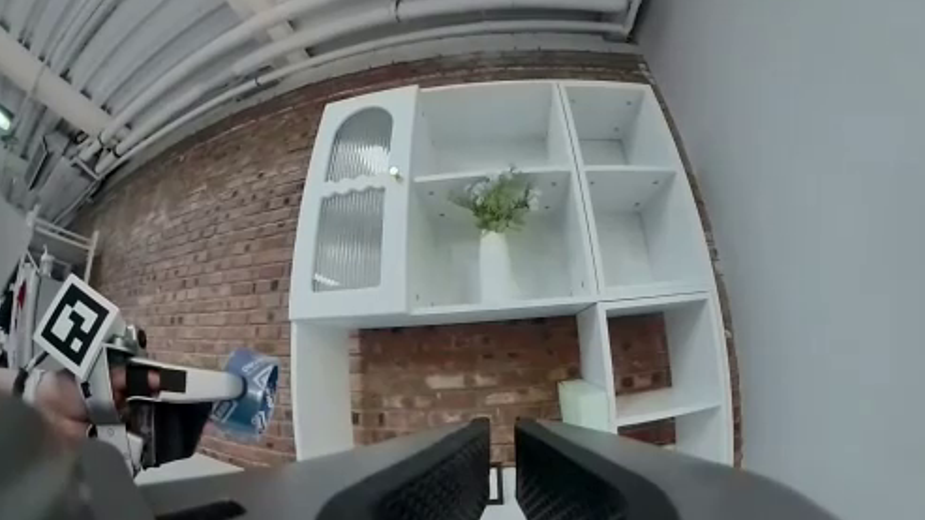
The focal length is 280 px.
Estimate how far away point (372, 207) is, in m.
0.64
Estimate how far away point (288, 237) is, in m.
1.00
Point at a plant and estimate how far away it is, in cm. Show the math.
Pixel: (501, 203)
Opposite edges: (473, 216), (532, 187)
Size in pixels = √((532 - 473)² + (216 - 187)²) = 66 px
Physical size ≈ 15.6 cm
Distance from the camera = focal length · physical size / size in pixels = 280 · 15.6 / 66 = 66.2 cm
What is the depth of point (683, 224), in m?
0.67
